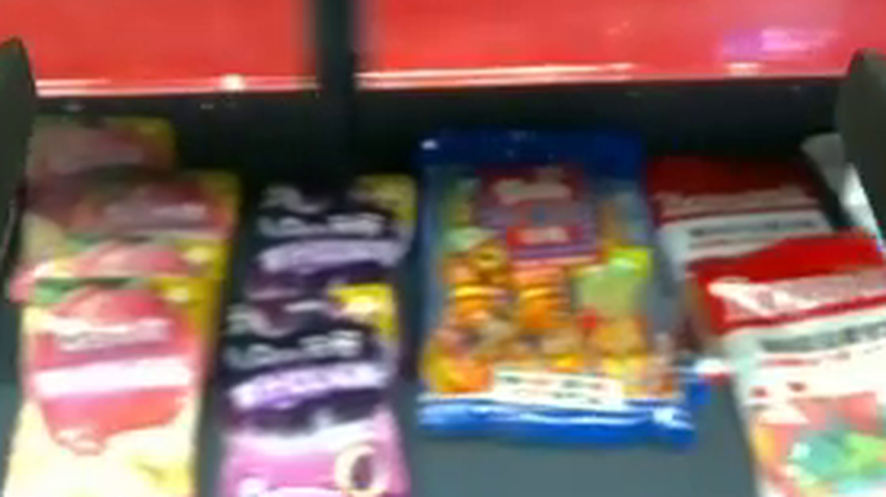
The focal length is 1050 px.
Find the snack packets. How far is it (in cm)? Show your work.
Pixel: (301, 336)
Edges: (217, 353), (402, 357)
Apparent size = sqrt((402 - 217)^2 + (357 - 353)^2) = 185 px
True size ≈ 11.7 cm
Distance = focal length * true size / apparent size = 1050 * 11.7 / 185 = 66.4 cm
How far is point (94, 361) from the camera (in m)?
0.64
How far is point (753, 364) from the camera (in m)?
0.63
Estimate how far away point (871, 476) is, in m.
0.60
